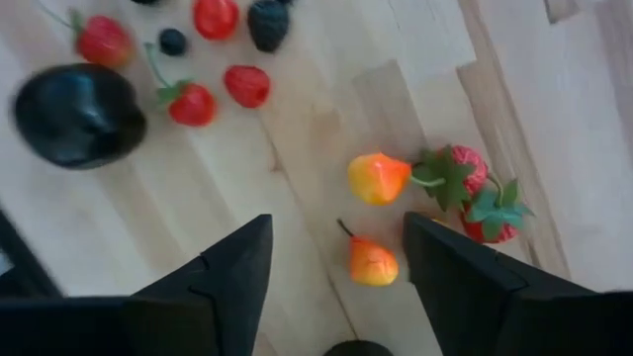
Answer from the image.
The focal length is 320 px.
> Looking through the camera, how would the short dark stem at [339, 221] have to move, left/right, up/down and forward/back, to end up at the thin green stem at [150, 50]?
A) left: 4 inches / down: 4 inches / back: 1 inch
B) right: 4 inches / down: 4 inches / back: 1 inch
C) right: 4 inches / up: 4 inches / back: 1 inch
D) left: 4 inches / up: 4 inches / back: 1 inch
D
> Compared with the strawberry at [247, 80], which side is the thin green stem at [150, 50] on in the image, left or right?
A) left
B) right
A
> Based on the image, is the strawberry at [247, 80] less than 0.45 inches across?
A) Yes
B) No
B
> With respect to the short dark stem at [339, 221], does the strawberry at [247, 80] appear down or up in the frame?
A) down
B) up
B
